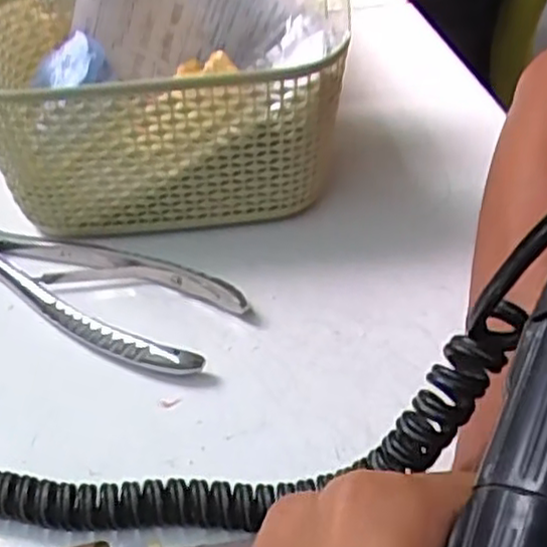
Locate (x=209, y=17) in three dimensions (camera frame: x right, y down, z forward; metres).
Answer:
(-0.033, -0.132, 0.379)

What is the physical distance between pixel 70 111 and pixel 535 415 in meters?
0.219

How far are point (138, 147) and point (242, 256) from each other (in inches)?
2.71

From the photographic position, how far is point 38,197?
32.3cm

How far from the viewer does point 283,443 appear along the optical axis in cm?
26.2

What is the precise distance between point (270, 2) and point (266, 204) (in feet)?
0.349

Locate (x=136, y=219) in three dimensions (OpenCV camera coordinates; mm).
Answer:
(-63, -25, 334)

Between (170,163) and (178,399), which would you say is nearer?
(178,399)

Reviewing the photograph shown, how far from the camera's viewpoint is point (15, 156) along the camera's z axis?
1.009 feet

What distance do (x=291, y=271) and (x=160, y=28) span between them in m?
0.154

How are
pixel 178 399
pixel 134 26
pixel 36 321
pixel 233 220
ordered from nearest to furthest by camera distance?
pixel 178 399 → pixel 36 321 → pixel 233 220 → pixel 134 26

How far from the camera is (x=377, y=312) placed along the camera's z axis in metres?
0.310

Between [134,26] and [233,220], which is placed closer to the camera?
[233,220]

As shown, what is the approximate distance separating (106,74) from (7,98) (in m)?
0.070

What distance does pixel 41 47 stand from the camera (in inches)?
14.91

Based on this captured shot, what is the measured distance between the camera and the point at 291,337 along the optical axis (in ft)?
0.986

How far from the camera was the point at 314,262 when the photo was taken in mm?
334

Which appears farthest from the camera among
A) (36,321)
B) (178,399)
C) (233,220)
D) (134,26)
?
(134,26)

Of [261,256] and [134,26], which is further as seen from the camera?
[134,26]

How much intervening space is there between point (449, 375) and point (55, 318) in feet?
0.568

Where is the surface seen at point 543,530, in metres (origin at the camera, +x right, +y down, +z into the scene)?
(0.045, 0.043, 0.124)

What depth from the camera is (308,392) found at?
10.97 inches

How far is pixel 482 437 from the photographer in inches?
8.54
